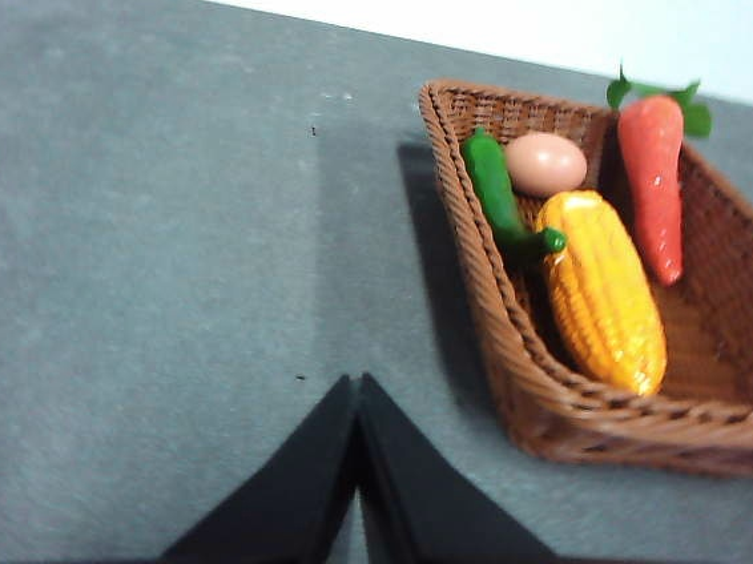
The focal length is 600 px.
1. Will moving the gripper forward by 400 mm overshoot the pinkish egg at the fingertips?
Yes.
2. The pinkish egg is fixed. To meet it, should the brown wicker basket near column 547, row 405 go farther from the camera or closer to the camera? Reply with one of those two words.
farther
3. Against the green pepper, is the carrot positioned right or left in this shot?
right
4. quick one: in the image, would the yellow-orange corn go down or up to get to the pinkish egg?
up
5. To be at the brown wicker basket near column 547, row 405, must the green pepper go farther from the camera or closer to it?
closer
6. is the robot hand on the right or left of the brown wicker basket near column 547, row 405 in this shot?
left
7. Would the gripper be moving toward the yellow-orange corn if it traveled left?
No.
